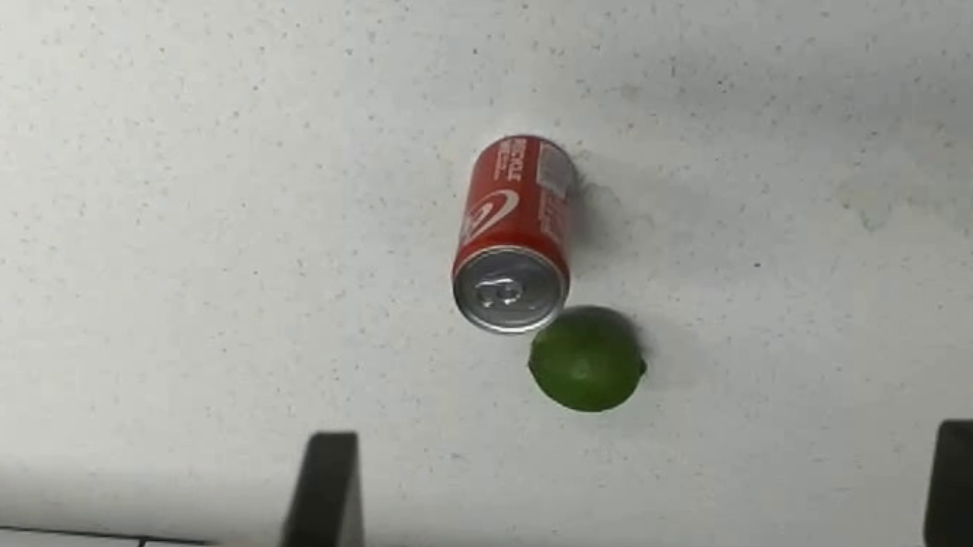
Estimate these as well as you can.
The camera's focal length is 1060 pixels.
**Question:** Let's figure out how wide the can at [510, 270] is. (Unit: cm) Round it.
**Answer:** 5 cm.

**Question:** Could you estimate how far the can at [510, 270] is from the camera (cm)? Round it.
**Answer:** 49 cm.

